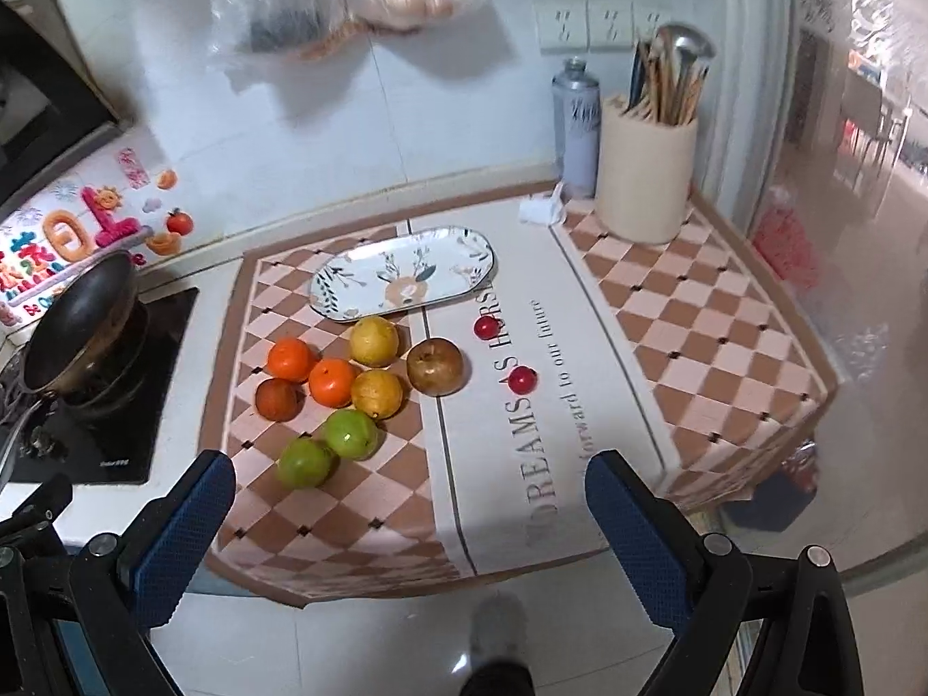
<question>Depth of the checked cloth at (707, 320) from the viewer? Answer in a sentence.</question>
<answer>Looking through the camera, the checked cloth at (707, 320) is about 46.6 cm away.</answer>
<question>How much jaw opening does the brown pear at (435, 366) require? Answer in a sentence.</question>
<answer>Side to side, the width of the brown pear at (435, 366) is about 6.7 cm.</answer>
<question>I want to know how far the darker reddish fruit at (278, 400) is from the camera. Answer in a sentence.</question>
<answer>The depth of the darker reddish fruit at (278, 400) is 49.3 cm.</answer>
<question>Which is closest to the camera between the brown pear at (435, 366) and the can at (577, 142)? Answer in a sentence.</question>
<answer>Of the brown pear at (435, 366) and the can at (577, 142), the shallower in depth is the brown pear.</answer>
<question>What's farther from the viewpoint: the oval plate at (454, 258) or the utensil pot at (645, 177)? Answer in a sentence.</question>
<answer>Out of the oval plate at (454, 258) and the utensil pot at (645, 177), the one further from the camera is the oval plate.</answer>
